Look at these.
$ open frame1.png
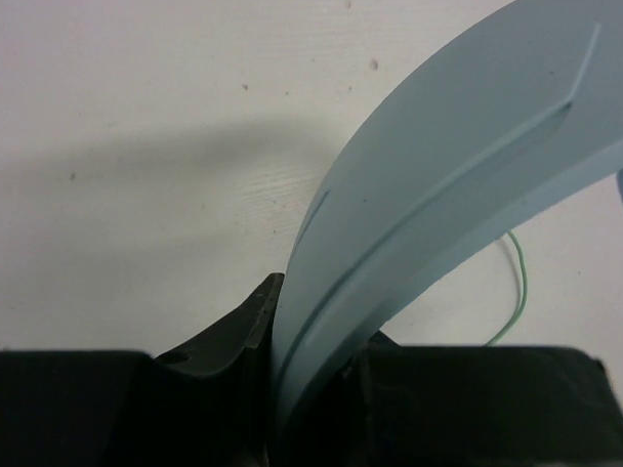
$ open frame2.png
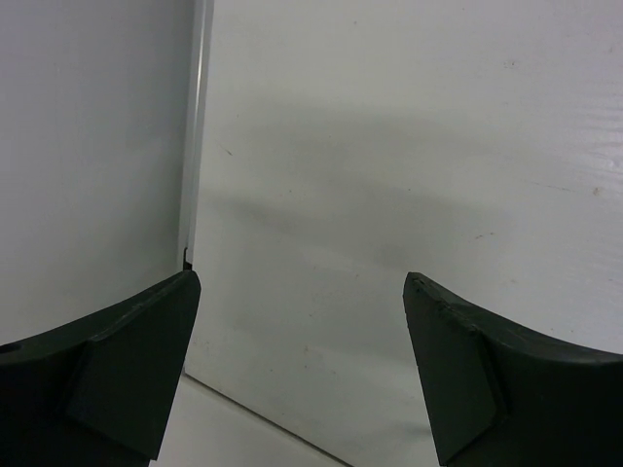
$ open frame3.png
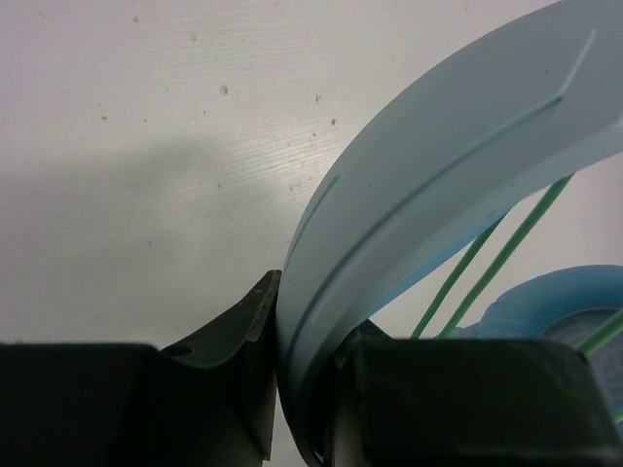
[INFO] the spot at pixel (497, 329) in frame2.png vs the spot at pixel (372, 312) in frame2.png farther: spot at pixel (372, 312) in frame2.png
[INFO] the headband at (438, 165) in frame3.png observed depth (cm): 6.1
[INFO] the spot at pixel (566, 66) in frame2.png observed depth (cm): 14.6
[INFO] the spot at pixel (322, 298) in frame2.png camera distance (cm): 21.9
